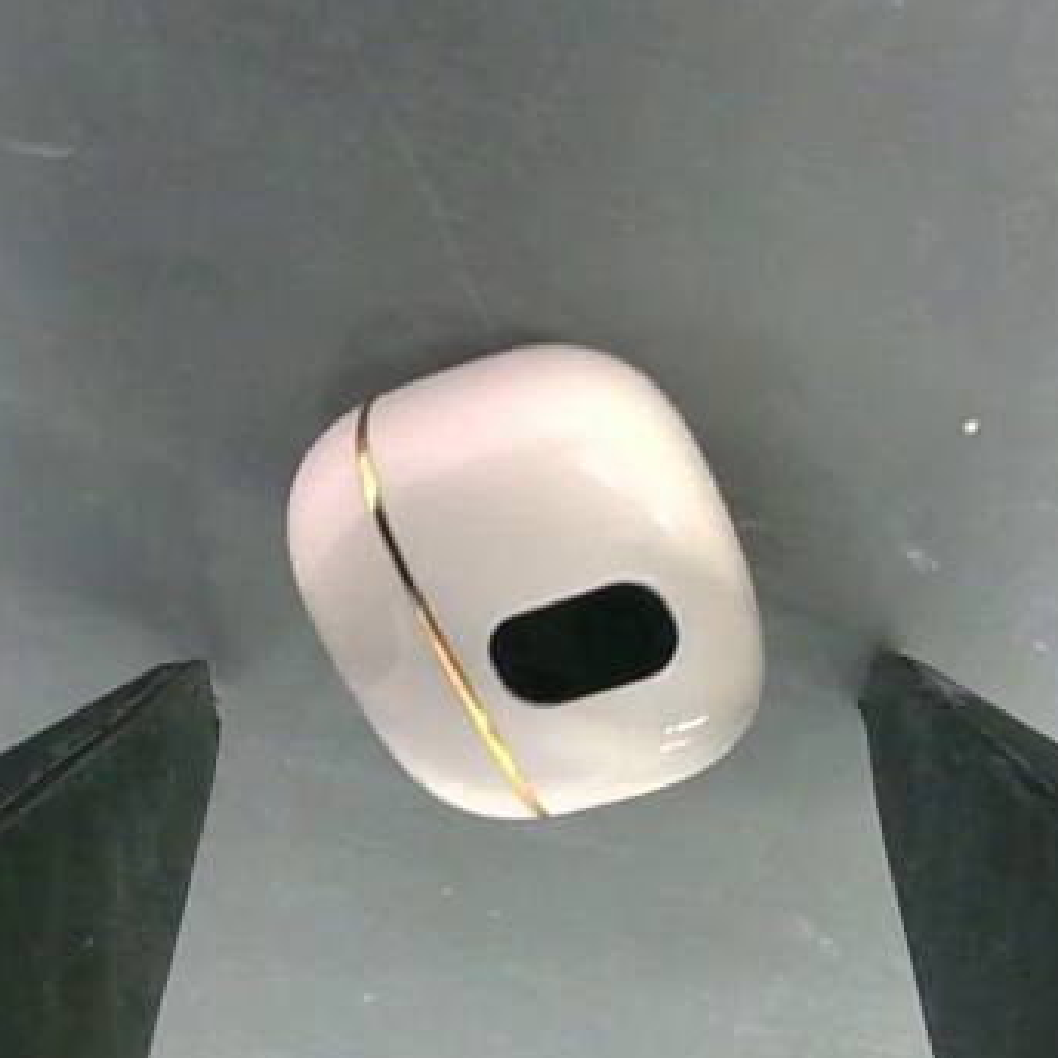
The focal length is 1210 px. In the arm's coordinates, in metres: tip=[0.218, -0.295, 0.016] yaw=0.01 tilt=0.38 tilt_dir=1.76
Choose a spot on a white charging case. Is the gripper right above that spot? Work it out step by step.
White charging case: pixel (522, 575)
Going straight down, the gripper lands at: (535, 693)
Offset right in the image: about 0.000 m
Offset up in the image: about 0.029 m
Image right, in the arm's axes = (cos(yaw), sin(yaw)) = (cos(0.01), sin(0.01)) = (1.000, 0.010)
Image up, in the arm's axes = (-sin(yaw), cos(yaw)) = (-0.010, 1.000)
Move = offset right * image right + offset up * image up = 0.000 * (1.000, 0.010) + 0.029 * (-0.010, 1.000) = (0.000, 0.029) m
New position = tip + move = (0.218, -0.295) + (0.000, 0.029) = (0.218, -0.266) m
Length of the move = sqrt(0.000^2 + 0.029^2) = 0.029 m
Lined up (within 0.02 m)? 0.029 >= 0.02, so no
